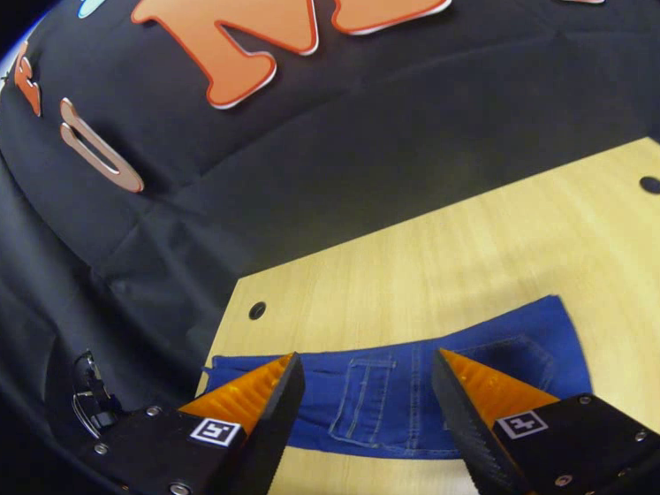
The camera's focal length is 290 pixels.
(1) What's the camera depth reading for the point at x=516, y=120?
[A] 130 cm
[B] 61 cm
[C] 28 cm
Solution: C
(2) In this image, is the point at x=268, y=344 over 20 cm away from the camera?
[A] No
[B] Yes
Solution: B
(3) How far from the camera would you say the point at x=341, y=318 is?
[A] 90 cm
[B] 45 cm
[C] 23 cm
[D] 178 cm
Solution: B
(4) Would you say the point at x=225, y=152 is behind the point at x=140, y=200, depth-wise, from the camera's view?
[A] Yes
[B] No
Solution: B
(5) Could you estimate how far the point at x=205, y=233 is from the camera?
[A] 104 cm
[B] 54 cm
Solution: B
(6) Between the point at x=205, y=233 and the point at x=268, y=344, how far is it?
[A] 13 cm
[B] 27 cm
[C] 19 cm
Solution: B
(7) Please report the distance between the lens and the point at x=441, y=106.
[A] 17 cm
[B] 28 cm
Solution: B
